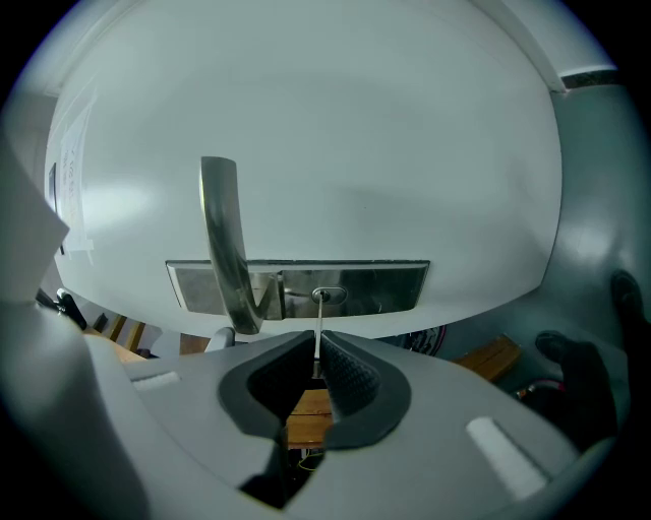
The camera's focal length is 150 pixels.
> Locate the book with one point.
I can't find the book in this picture.
> Estimate how far from the lens the steel lock plate seen at (376, 286) is. Use cm.
approx. 17.4 centimetres
> In this picture, how far from the camera is the lever handle (cm)?
approx. 8.7 centimetres
> From the camera, how far is the round keyhole (cm)?
approx. 17.2 centimetres
